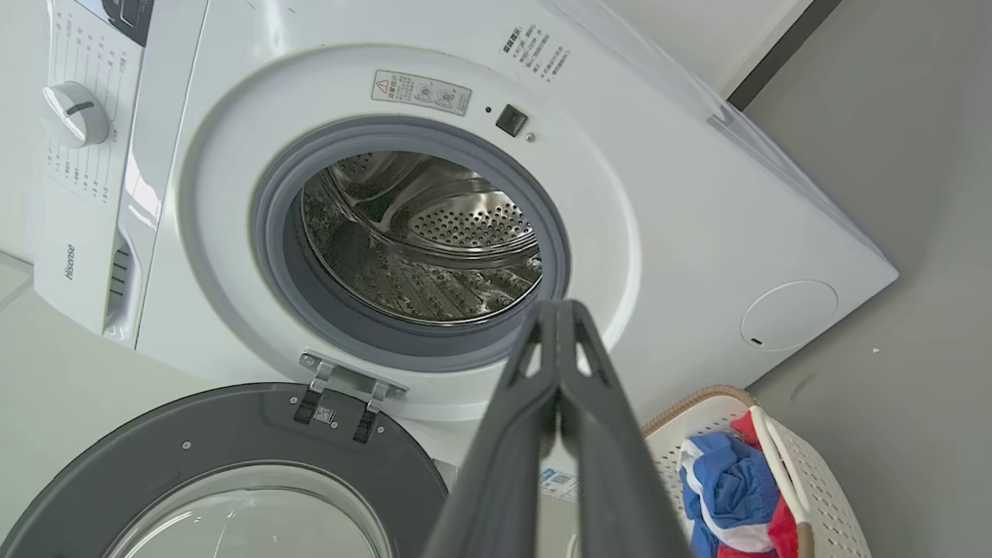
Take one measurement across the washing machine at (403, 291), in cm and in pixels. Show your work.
Physical span ≈ 99.6 cm
Edges: (36, 291), (879, 291)
Span in the image = 879 - 36 = 843 px
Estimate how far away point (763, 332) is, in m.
0.58
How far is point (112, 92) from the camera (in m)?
0.40
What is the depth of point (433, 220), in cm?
93.3
